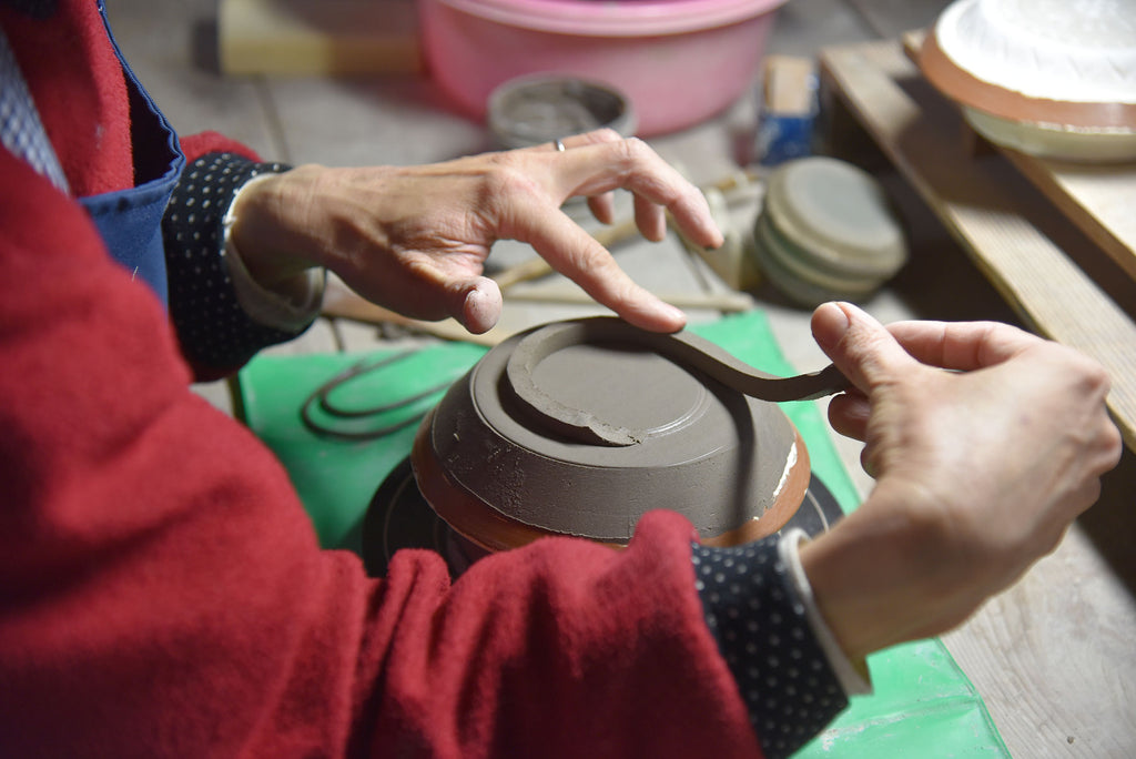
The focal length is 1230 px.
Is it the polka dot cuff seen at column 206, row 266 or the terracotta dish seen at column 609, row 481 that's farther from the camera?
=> The more distant is the polka dot cuff.
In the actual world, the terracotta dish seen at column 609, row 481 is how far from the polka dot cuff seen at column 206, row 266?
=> The distance is about 19.9 centimetres.
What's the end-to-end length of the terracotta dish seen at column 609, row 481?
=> It's about 13.9 centimetres long.
